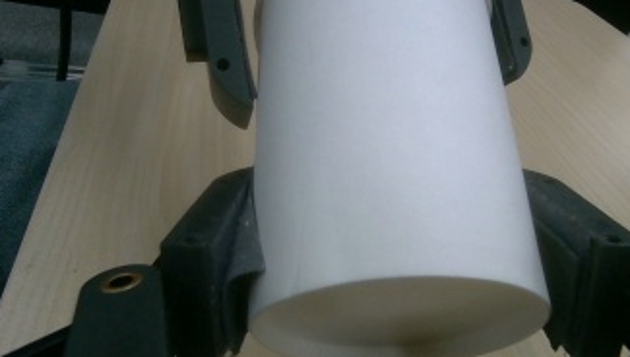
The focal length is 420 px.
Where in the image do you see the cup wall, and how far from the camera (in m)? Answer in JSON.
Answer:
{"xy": [390, 152], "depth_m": 0.063}

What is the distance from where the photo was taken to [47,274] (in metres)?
0.17

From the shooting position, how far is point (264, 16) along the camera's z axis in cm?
9.4

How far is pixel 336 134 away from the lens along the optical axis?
6.6cm

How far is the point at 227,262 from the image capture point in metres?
0.07

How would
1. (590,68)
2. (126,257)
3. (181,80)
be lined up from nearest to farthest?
(126,257)
(181,80)
(590,68)

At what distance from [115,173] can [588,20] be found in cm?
59.7

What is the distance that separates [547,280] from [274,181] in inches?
2.05

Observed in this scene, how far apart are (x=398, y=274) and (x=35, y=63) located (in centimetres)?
154.1

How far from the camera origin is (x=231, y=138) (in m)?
0.24

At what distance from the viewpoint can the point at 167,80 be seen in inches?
10.51

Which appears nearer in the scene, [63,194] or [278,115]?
[278,115]

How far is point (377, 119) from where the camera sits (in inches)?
2.56

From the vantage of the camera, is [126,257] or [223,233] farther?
[126,257]

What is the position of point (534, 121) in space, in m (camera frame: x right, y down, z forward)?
(0.169, -0.044, 0.311)

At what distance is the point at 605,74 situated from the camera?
1.334 ft

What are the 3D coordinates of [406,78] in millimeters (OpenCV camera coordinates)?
(15, -16, 68)

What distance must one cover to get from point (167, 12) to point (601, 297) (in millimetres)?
341
